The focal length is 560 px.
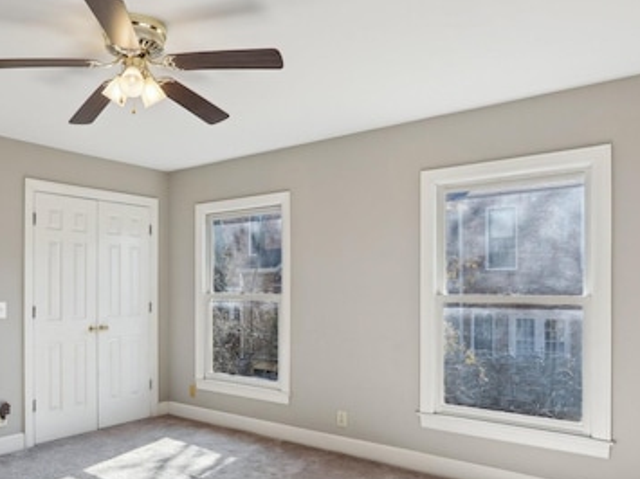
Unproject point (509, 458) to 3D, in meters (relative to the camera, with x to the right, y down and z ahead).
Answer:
(1.19, 1.41, 3.69)

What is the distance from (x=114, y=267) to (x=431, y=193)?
9.24 feet

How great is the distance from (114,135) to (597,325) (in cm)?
349

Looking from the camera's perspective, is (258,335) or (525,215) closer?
(525,215)

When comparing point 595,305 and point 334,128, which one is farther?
point 334,128

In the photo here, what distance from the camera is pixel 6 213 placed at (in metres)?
4.05

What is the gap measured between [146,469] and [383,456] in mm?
1724

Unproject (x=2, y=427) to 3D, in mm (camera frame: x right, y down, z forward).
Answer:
(-2449, 1451, 3863)

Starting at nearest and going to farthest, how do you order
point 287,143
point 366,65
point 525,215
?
point 366,65, point 525,215, point 287,143

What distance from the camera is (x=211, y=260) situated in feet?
17.5

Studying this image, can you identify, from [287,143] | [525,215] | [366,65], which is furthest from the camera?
[287,143]

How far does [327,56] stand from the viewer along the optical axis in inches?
119

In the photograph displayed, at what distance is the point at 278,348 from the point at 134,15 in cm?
307

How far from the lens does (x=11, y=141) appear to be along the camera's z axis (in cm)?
416

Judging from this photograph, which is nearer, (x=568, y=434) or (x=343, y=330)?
(x=568, y=434)

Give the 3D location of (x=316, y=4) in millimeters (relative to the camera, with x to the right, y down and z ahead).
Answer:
(-34, -984, 2497)

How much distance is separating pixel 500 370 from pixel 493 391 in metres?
0.16

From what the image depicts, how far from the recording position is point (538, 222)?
381cm

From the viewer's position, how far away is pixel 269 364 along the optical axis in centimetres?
489

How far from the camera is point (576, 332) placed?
3.63 metres

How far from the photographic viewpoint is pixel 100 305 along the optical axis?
4.75 metres

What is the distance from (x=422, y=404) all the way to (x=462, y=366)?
376 mm

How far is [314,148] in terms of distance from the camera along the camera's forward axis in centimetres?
466
